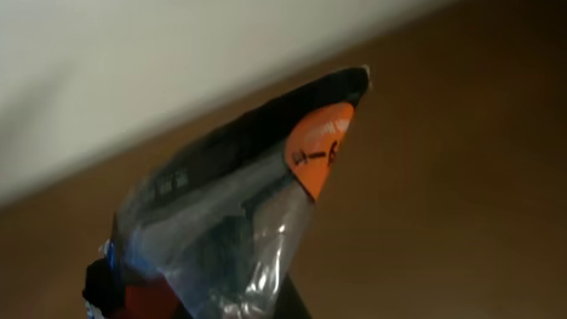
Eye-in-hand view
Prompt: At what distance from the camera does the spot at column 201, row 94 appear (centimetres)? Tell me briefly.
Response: About 37.1 cm from the camera.

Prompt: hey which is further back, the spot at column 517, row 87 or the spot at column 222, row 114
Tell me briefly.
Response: The spot at column 517, row 87 is farther.

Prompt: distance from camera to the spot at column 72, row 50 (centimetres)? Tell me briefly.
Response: Somewhere near 24.0 cm.

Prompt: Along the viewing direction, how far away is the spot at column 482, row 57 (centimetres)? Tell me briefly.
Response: That's 44.5 cm.

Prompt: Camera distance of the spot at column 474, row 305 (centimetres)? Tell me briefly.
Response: That's 32.4 cm.

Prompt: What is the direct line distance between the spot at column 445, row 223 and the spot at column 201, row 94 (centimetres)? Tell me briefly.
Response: Approximately 24.4 cm.

